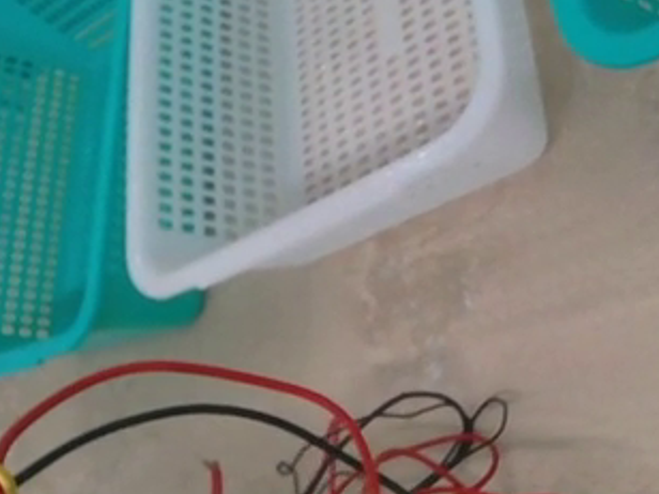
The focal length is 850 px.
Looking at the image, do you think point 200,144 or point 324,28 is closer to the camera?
point 200,144

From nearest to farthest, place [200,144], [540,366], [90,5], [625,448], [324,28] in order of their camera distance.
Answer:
[625,448], [540,366], [200,144], [324,28], [90,5]

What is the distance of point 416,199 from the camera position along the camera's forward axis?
436 millimetres

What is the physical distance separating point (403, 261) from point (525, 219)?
0.277 ft

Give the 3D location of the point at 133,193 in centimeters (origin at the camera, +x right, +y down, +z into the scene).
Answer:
(-11.4, -3.1, 51.2)

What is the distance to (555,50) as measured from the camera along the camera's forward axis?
443 mm

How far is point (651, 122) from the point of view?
1.287 ft

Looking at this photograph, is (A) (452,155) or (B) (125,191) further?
(B) (125,191)

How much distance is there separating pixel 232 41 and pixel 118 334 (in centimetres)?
25.2

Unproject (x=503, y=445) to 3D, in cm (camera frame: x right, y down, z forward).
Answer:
(8.7, 9.9, 41.4)

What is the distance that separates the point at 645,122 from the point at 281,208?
0.248 meters

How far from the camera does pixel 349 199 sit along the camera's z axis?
379mm

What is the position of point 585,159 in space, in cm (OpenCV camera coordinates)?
(13.0, -4.4, 41.5)

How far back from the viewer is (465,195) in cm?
46.7

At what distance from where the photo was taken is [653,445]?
357 mm

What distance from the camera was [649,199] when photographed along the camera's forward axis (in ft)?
1.262

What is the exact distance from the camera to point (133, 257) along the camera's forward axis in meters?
0.496

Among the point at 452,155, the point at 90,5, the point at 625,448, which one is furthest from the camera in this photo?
the point at 90,5

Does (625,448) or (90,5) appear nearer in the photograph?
(625,448)

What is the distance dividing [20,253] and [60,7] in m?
0.219

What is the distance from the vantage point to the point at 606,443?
37.4 cm

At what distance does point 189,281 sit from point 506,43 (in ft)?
0.691

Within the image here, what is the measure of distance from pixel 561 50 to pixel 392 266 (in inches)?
6.13
